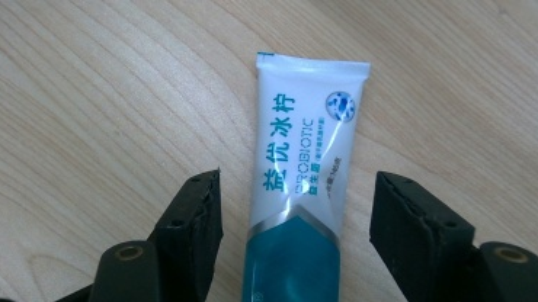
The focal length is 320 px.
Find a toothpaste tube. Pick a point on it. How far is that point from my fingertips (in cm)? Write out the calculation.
Where the fingertips would meet: pixel (294, 192), depth: about 11.2 cm
Toothpaste tube: pixel (310, 92), depth: about 12.1 cm
Ahead = object depth - fingertip depth = 12.1 - 11.2 = 0.9 cm
Right of the fingertips: about 0.7 cm
Down from the fingertips: about -3.8 cm
Distance = sqrt(ahead^2 + right^2 + down^2) = sqrt(0.9^2 + 0.7^2 + (-3.8)^2) = 4.0 cm
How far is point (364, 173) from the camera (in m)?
0.13
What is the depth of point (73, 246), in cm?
12.5
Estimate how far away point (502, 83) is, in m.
0.14
